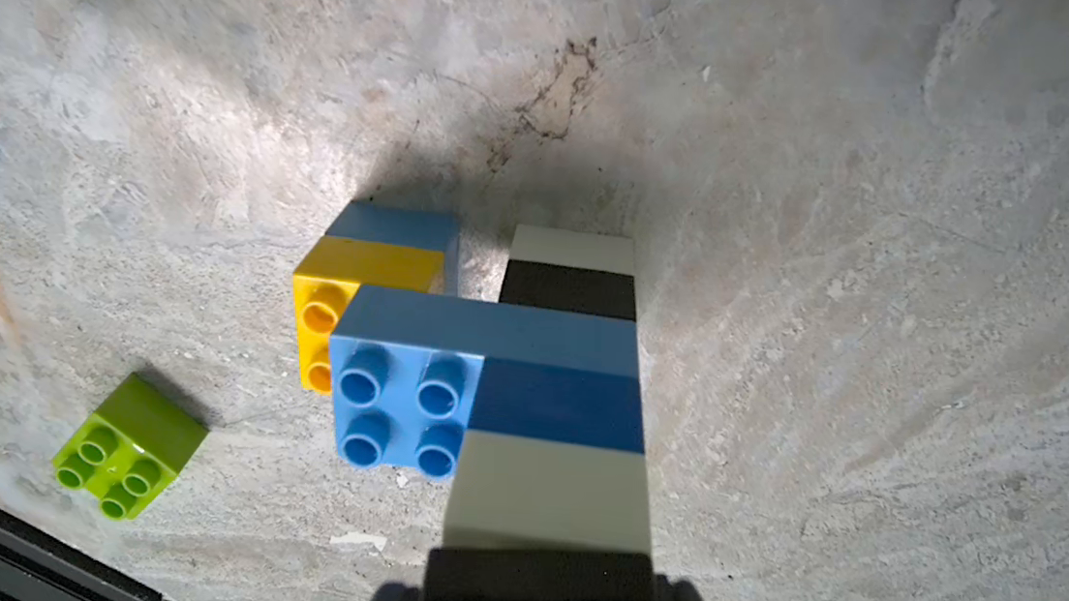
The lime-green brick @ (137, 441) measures 1.3 inches across.
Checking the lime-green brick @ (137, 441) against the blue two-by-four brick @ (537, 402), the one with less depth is the blue two-by-four brick.
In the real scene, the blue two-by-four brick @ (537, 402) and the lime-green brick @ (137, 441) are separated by 6.5 inches, point to point.
